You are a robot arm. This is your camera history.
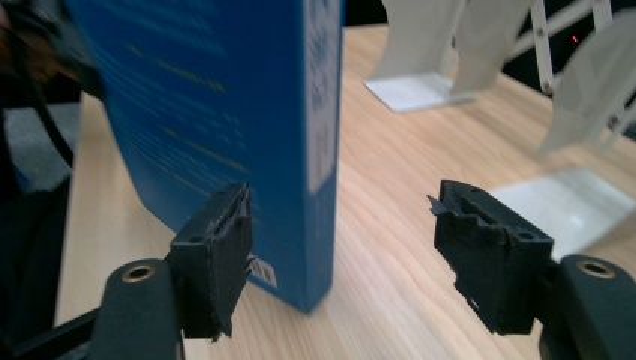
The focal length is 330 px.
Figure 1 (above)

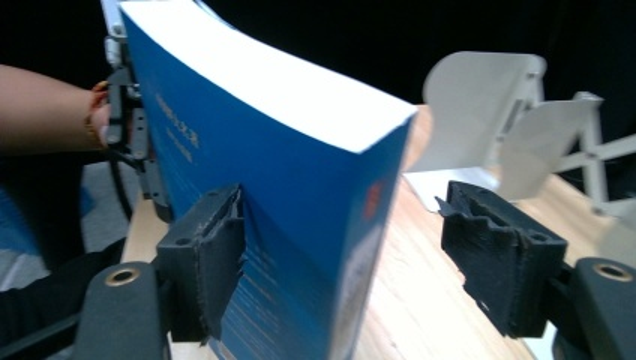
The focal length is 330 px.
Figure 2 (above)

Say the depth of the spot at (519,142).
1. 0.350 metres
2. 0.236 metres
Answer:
1
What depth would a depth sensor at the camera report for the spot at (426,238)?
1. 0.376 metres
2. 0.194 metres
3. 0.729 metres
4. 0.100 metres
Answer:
1
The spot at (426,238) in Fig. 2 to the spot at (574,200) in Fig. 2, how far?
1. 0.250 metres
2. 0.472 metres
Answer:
1
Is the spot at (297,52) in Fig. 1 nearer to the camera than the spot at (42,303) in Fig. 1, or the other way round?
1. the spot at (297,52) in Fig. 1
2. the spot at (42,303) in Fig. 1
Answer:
1
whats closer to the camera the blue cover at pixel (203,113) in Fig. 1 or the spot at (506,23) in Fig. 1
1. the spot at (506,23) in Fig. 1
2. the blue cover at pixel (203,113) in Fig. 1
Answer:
2
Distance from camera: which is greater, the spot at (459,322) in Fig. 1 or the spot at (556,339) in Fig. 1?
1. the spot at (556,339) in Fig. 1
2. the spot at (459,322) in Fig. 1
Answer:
2
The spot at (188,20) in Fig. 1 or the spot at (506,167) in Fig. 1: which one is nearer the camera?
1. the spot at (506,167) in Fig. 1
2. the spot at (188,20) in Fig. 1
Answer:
2
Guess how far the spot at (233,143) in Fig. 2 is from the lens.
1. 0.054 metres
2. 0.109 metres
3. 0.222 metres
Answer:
2
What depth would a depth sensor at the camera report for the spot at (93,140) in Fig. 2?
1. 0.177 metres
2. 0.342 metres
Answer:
2
